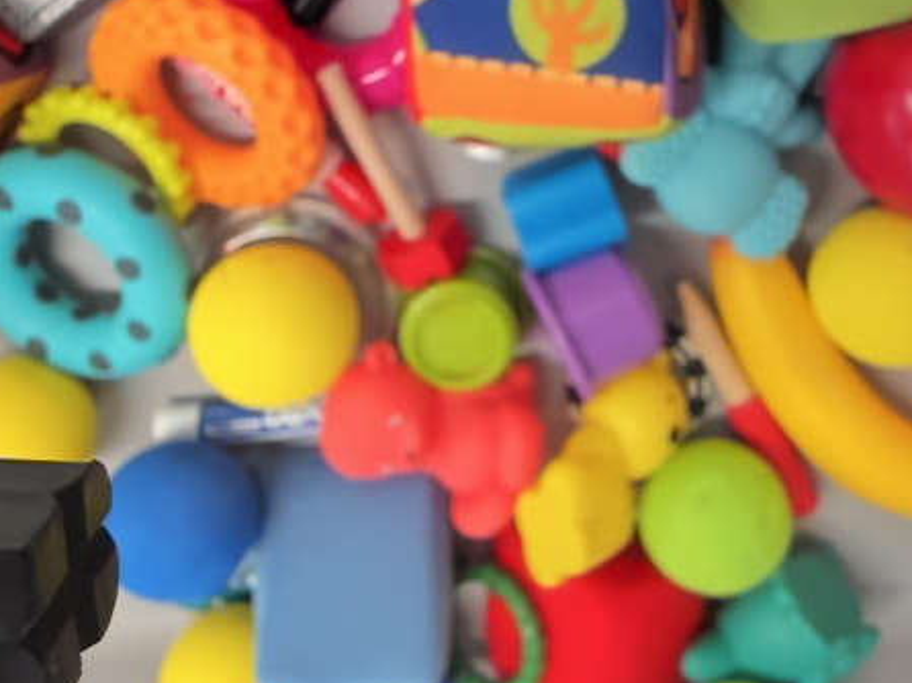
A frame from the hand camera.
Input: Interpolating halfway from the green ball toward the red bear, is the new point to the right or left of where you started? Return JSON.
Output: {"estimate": "left"}
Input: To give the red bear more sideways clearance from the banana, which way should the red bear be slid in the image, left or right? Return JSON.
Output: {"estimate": "left"}
